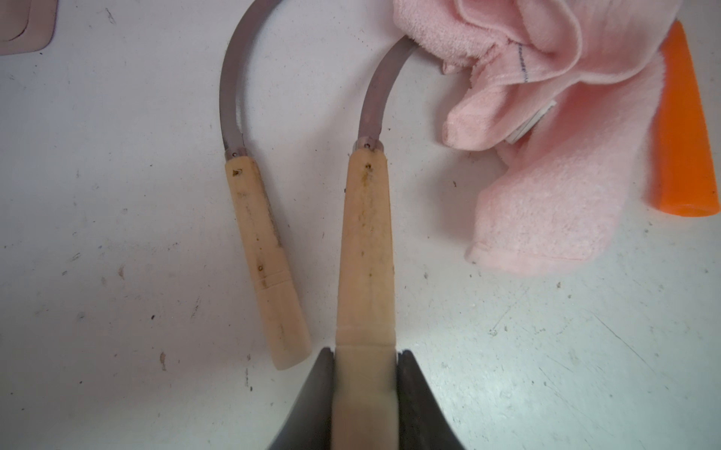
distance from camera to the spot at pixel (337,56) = 19.8cm.
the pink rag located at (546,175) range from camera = 12.6cm.
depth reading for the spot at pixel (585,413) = 16.1cm.
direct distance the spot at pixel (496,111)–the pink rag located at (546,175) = 6.3cm.
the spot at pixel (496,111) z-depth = 16.8cm.
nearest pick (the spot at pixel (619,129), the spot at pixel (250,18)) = The spot at pixel (619,129).
